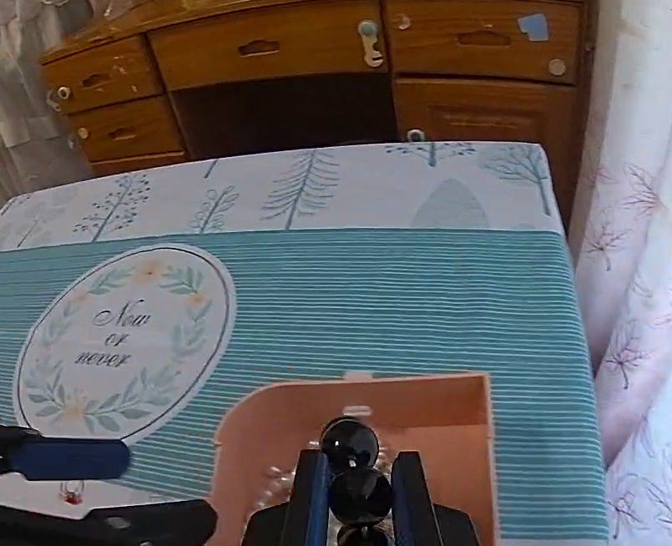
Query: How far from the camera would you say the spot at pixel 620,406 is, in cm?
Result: Its depth is about 54.6 cm.
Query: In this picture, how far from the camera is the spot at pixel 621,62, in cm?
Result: I'd estimate 49.9 cm.
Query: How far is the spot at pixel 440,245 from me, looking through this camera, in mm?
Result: It's roughly 381 mm from the lens.
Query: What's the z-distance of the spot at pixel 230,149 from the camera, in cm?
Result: 114.1 cm or so.
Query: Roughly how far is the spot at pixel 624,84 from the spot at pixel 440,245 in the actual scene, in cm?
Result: Close to 35.4 cm.
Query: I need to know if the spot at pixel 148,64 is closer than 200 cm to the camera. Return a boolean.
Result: true
